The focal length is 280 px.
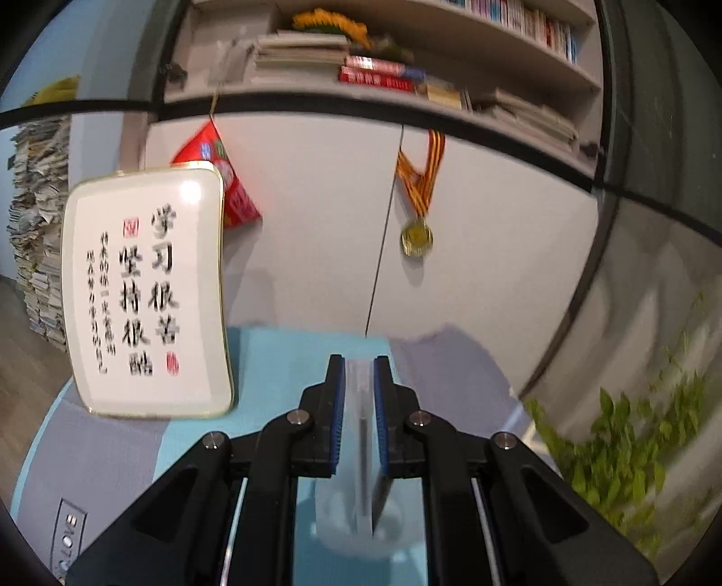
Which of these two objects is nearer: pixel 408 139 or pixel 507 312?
pixel 408 139

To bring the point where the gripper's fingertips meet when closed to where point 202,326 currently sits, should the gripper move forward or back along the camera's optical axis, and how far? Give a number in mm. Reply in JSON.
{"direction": "forward", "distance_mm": 89}

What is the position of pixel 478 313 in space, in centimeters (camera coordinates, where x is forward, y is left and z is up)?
(59.8, -26.7, -4.6)

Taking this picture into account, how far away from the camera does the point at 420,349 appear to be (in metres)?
0.384

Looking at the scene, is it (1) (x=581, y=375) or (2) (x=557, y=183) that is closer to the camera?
(2) (x=557, y=183)

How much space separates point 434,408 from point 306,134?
0.460 m

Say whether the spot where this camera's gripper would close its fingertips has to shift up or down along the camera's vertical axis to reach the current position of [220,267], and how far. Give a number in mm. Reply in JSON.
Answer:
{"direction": "up", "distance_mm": 59}

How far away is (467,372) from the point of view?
0.351m

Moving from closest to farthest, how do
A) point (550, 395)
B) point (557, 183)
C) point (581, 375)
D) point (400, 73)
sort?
point (400, 73), point (557, 183), point (581, 375), point (550, 395)

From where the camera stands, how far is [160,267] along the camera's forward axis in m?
0.200

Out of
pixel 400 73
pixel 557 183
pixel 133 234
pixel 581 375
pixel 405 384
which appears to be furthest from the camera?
pixel 581 375

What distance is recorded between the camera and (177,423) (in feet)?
0.676

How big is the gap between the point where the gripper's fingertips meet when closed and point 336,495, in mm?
140

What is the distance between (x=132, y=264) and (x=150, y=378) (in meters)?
0.108

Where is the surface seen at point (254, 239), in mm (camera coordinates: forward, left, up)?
(495, 206, 105)

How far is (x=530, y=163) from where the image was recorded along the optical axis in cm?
45.9

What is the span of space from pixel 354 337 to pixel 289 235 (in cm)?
23.8

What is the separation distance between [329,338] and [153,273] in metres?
0.244

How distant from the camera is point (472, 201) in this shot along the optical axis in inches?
18.80

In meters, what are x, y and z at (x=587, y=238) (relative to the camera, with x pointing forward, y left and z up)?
(0.515, -0.567, 0.140)

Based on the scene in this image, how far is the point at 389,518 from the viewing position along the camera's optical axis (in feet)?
0.554

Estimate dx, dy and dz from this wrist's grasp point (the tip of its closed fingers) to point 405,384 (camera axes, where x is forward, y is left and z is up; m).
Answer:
(0.188, -0.053, -0.074)

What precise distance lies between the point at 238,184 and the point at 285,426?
43.2 centimetres

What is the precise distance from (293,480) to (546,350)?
84.8cm

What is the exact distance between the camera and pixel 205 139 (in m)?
0.350

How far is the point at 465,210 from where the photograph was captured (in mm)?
486

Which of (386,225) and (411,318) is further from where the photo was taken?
(411,318)
